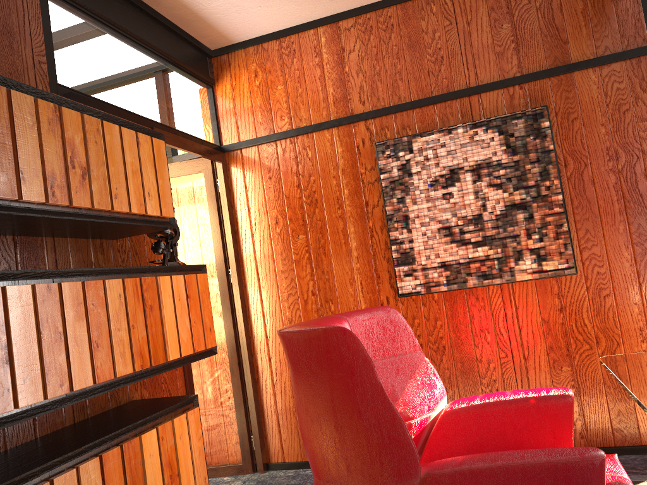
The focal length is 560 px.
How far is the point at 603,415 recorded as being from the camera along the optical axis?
2.79 metres

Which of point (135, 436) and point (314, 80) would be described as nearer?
point (135, 436)

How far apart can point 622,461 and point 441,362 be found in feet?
3.12

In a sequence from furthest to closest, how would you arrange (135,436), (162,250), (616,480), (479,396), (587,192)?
(587,192) → (162,250) → (135,436) → (479,396) → (616,480)

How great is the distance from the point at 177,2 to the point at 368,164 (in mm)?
1311

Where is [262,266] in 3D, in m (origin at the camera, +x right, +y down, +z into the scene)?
(-0.37, 0.14, 3.37)

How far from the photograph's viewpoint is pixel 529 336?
9.54 ft

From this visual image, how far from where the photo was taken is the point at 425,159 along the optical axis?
9.96ft

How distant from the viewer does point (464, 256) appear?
2962 mm

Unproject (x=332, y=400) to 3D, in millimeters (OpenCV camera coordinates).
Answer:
(21, 356, 1267)

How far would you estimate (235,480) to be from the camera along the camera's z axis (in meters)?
3.22

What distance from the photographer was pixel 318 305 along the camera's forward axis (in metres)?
3.26

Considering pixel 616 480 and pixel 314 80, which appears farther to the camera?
pixel 314 80

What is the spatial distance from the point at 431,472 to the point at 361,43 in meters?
2.62

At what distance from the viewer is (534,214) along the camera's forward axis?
112 inches

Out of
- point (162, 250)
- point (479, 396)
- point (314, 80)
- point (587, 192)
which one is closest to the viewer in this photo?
point (479, 396)

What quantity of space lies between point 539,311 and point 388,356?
60.0 inches

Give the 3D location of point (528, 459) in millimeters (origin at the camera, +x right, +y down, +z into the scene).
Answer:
(399, 423, 1092)

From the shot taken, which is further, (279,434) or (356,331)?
(279,434)

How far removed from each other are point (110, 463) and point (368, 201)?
1.96 meters

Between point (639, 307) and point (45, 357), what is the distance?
8.59 ft

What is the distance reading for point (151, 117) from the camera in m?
2.81

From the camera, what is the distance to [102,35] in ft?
8.31
